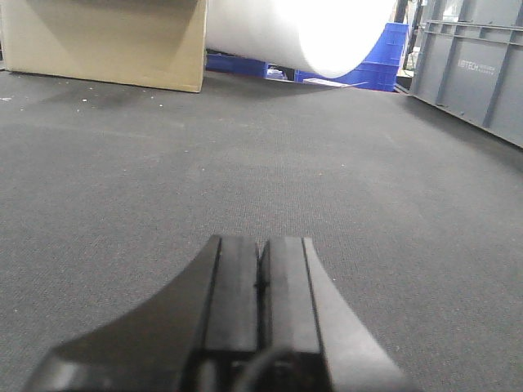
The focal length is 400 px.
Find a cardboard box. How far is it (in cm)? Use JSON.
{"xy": [140, 42], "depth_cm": 94.0}
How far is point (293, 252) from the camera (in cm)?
10.2
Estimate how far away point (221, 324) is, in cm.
7.7
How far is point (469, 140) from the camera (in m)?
0.843
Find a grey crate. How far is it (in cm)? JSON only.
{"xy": [469, 69], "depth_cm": 99.4}
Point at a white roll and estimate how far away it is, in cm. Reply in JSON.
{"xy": [324, 37], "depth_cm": 107.0}
